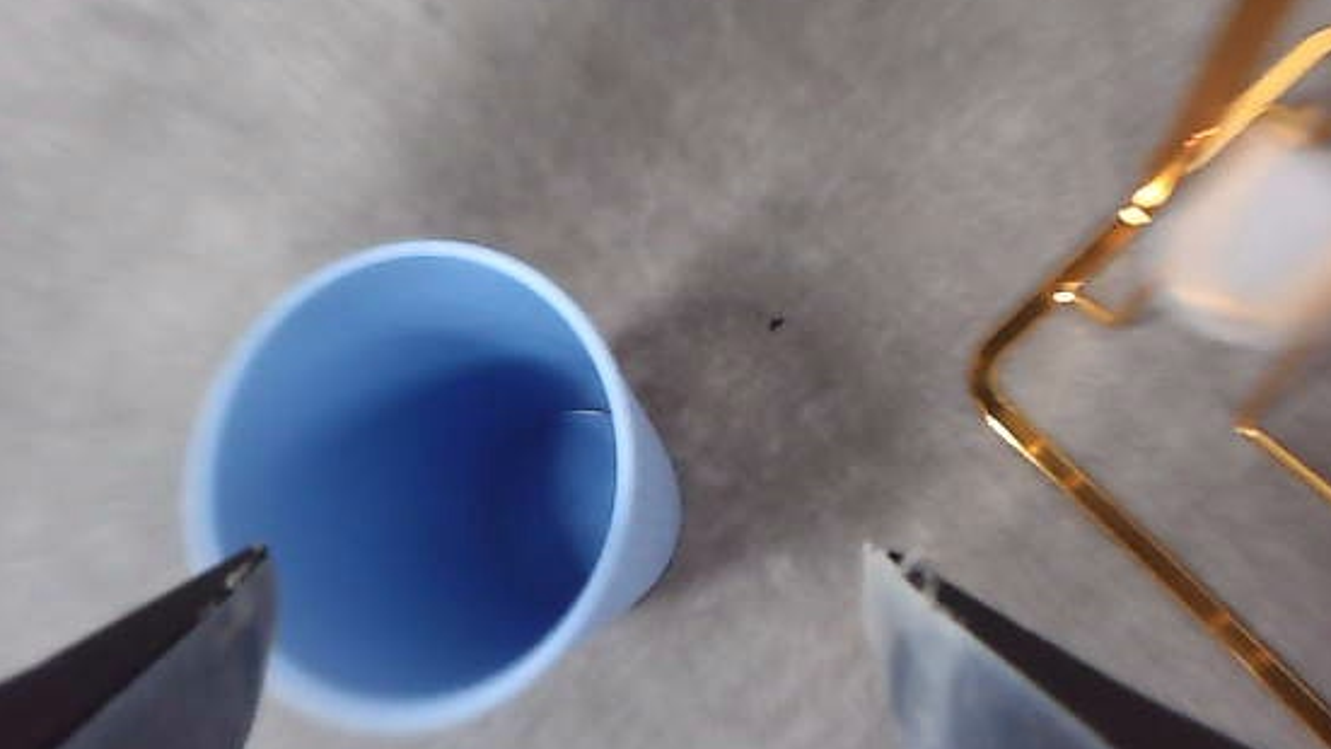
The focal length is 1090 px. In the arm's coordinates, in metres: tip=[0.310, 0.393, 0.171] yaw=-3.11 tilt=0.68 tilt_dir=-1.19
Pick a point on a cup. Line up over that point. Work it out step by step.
Cup: at (423, 428)
Spot straight below the gripper: (738, 620)
Offset right in the image ≈ -0.069 m
Offset up in the image ≈ 0.042 m
Image right, in the arm's axes = (cos(yaw), sin(yaw)) = (cos(-3.11), sin(-3.11)) = (-1.000, -0.032)
Image up, in the arm's axes = (-sin(yaw), cos(yaw)) = (0.032, -1.000)
Move = offset right × image right + offset up × image up = -0.069 × (-1.000, -0.032) + 0.042 × (0.032, -1.000) = (0.070, -0.040) m
Target = tip + move = (0.310, 0.393) + (0.070, -0.040) = (0.380, 0.353) m
Length of the move = √(0.070² + (-0.040)²) = 0.081 m
Already lined up (within 0.02 m)? 0.081 ≥ 0.02, so no
